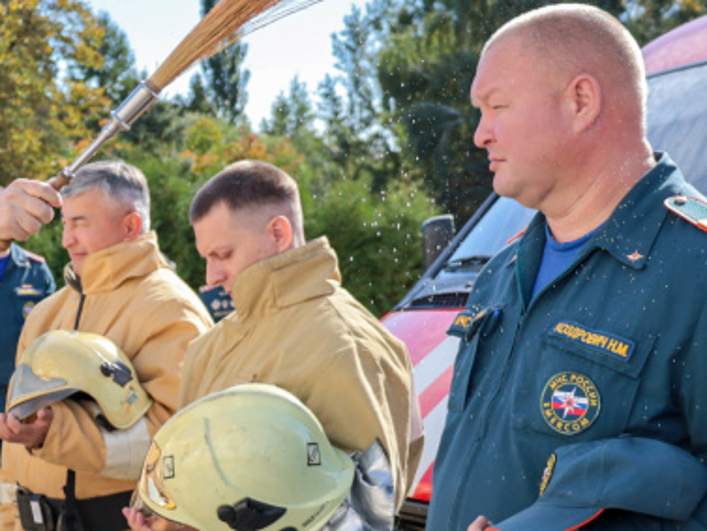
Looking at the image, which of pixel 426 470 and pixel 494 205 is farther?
pixel 494 205

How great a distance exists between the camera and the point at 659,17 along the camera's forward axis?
45936 millimetres

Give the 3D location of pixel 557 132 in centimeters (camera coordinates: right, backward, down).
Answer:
(39, -245, -25)

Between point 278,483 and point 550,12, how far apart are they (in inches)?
45.9

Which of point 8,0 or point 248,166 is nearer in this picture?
point 248,166

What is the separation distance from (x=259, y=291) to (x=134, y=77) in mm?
48470

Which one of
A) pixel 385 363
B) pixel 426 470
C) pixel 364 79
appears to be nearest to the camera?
pixel 385 363

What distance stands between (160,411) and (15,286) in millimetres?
3919

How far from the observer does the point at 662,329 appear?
7.36 feet

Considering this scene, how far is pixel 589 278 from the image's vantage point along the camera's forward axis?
7.86 feet

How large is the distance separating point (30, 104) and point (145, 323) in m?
35.1

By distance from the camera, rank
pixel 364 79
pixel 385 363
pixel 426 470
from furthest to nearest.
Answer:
1. pixel 364 79
2. pixel 426 470
3. pixel 385 363

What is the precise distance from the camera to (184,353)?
3.76m

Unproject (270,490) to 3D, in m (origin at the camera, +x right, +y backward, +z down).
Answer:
(-0.19, -2.79, 0.51)

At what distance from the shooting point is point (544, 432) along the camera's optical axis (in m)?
2.32

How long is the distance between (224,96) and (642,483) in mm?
59207

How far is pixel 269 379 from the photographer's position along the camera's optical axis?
3204 millimetres

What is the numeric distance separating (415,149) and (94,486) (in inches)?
1406

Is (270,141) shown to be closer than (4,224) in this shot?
No

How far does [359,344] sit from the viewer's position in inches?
127

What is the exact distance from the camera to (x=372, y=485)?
121 inches

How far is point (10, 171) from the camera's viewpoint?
3739 centimetres

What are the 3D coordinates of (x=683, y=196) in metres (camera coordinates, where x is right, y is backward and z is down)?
(0.62, -2.41, -0.13)
